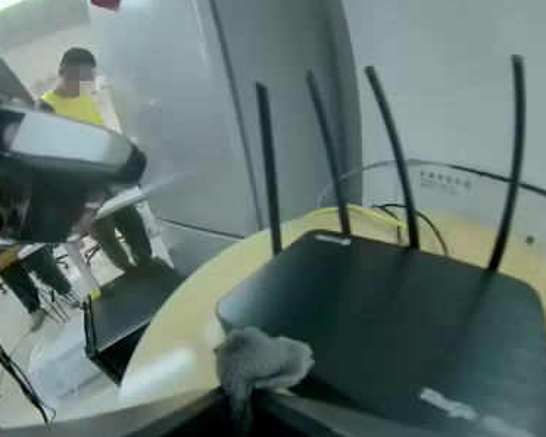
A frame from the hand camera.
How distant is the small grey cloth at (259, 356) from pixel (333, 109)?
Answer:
Around 803 millimetres.
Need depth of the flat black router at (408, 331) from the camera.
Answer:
Around 123 millimetres.
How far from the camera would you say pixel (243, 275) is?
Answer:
Around 288 millimetres.
